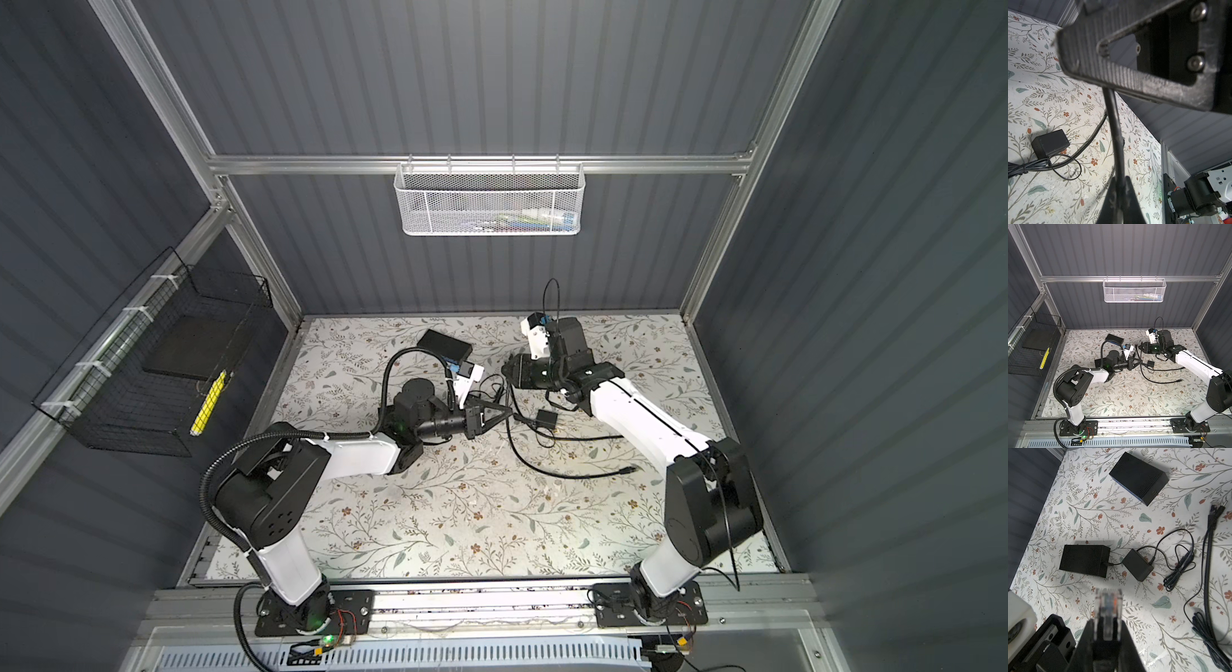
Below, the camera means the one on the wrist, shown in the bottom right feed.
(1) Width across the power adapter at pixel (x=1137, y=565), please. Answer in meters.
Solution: 0.037 meters.
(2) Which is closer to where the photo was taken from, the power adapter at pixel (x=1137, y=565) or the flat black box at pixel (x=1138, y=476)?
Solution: The power adapter.
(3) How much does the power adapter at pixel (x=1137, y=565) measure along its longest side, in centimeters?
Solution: 5.3 centimeters.
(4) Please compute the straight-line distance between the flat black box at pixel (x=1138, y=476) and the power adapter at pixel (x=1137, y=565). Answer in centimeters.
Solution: 18.6 centimeters.
